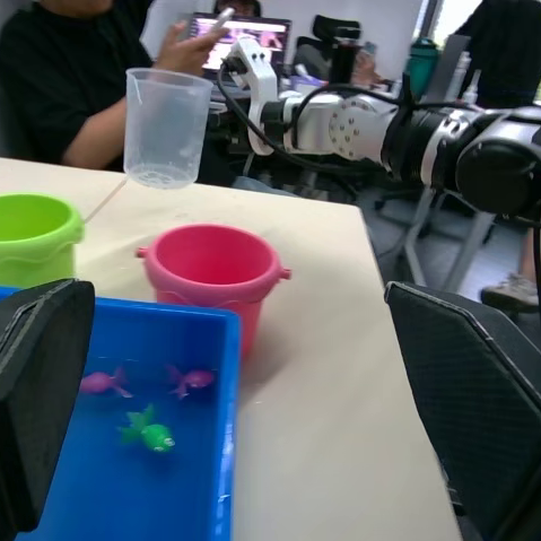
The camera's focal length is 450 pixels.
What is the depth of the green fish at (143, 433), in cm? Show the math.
True size ~ 2.7 cm
Opposite edges: (124, 442), (162, 425)
Size in pixels = sqrt((162 - 124)**2 + (442 - 425)**2) = 42 px
Distance from the camera = focal length * true size / size in pixels = 450 * 2.7 / 42 = 28.9 cm
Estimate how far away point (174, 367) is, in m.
0.350
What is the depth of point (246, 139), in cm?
52.0
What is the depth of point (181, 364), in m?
0.348
